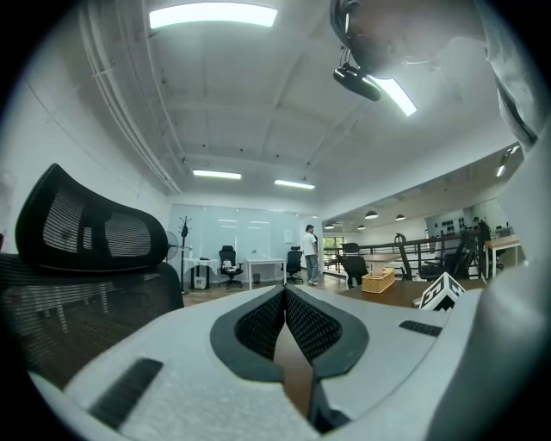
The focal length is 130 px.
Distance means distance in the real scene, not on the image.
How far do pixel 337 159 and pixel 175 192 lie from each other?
5.262 metres

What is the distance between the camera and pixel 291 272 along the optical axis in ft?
11.775

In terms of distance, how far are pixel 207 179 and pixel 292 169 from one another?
109.66 inches

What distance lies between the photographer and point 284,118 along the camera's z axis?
2.224 metres

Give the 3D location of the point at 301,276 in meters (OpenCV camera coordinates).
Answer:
(0.731, 1.943, 4.229)

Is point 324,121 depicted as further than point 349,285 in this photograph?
Yes

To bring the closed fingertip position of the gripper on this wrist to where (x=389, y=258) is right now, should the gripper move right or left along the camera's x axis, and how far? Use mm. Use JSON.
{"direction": "right", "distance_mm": 1874}

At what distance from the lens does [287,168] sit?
12.446 feet

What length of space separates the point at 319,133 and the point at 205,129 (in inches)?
107.21

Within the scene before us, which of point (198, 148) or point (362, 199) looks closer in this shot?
point (198, 148)

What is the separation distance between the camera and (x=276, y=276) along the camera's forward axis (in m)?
3.924

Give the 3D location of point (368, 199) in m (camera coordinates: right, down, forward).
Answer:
(2.471, -0.590, 3.211)

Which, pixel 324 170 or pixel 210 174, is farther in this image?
pixel 324 170

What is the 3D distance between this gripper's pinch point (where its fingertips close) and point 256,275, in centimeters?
397.2

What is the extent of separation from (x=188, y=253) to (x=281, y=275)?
9.307ft

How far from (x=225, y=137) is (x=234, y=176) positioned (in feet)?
3.417

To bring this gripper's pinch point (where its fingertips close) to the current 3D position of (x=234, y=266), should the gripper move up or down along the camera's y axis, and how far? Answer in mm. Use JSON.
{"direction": "down", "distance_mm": 1248}

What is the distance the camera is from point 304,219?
494.9 centimetres

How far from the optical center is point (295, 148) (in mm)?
3345

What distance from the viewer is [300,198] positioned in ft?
16.207

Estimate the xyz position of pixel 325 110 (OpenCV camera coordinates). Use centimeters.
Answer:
(93.9, -232.2, 218.5)

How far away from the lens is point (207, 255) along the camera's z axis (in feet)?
11.227

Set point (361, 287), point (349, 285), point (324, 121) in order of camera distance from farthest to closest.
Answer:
point (324, 121) → point (349, 285) → point (361, 287)

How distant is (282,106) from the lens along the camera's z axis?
214.4cm

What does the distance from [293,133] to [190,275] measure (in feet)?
14.955

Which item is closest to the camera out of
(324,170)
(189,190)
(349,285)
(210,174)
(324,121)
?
(349,285)

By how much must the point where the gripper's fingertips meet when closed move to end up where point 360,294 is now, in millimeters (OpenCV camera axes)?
(481, 400, 553)
